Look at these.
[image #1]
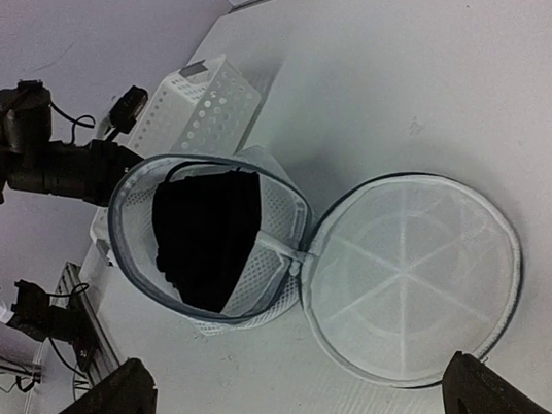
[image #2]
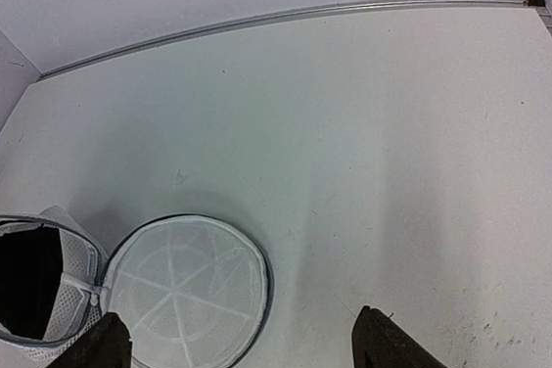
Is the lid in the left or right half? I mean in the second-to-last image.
right
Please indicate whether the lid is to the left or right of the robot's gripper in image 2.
left
